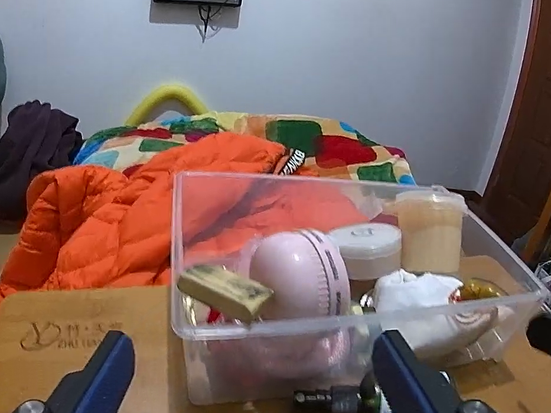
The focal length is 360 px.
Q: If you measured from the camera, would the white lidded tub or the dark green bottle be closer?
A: The dark green bottle
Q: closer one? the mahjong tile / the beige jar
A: The mahjong tile
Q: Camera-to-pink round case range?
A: About 16.7 centimeters
